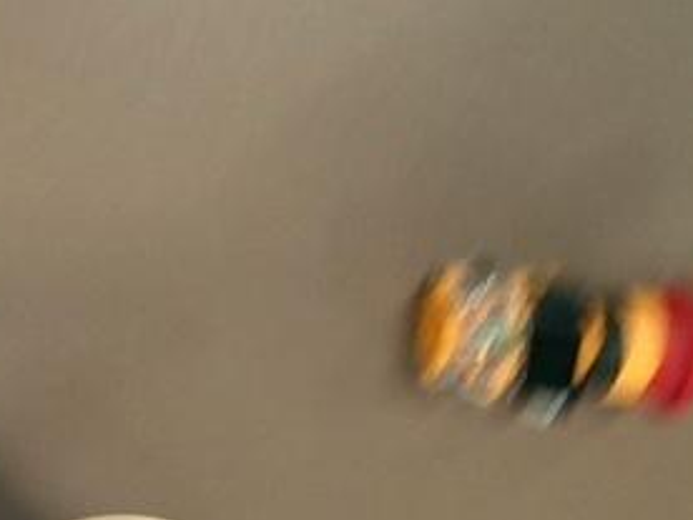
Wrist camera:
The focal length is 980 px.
is the camera less than 600 millimetres away from the spot at pixel x=74, y=272
Reply YES or NO. -> YES
Quick one: depth of the orange-and-red button located at x=566, y=342, in millimetres? -> 284 millimetres
does the camera sit more than 100 millimetres from the spot at pixel x=392, y=350
Reply YES or NO. -> YES
Where along the depth axis is the spot at pixel x=483, y=99, counting from the camera, in millimetres? -> 301 millimetres
does the spot at pixel x=463, y=498 sit further than 510 millimetres away from the lens
Reply YES or NO. -> NO
